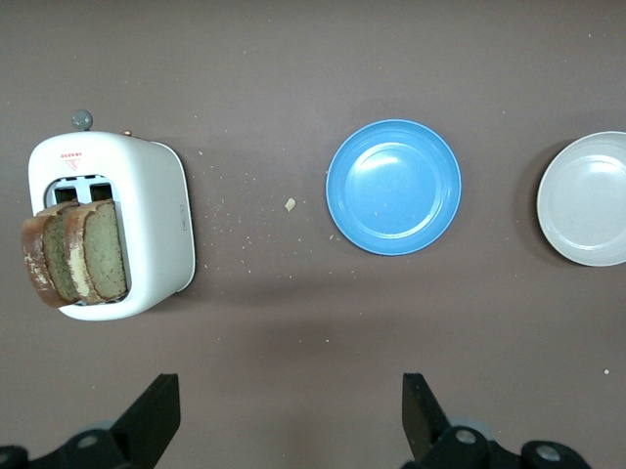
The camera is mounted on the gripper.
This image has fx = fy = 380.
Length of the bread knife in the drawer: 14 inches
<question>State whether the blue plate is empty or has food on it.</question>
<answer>It is empty</answer>
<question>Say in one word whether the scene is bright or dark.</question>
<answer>Bright</answer>
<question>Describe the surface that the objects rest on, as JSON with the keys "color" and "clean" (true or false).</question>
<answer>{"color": "grey-brown", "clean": false}</answer>
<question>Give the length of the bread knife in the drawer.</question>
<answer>14 inches</answer>
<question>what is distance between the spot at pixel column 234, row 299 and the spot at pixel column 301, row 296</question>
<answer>Close to 10.9 centimetres.</answer>
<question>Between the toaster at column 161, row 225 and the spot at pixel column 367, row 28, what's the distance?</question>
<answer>About 40.5 centimetres, straight-line.</answer>
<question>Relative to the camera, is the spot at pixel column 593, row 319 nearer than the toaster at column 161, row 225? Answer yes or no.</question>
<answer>No.</answer>
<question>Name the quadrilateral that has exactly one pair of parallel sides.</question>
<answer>A trapezoid (trapezium)</answer>
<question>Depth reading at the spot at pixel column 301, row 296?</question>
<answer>Approximately 60.6 centimetres.</answer>
